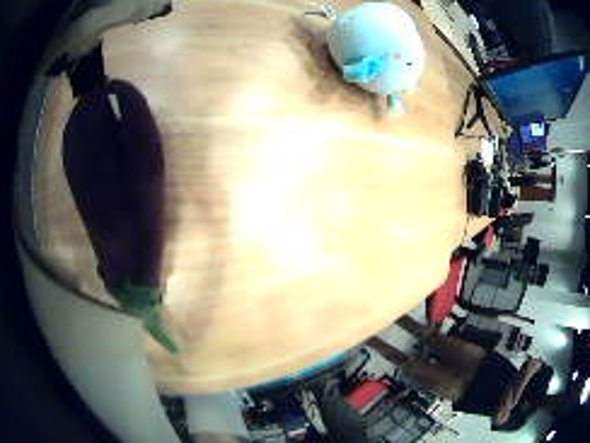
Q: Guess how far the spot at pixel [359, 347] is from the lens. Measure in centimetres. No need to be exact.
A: 142 cm.
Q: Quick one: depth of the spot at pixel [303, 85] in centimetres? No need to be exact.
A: 16 cm.
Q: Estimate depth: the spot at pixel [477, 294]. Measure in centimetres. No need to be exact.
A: 249 cm.
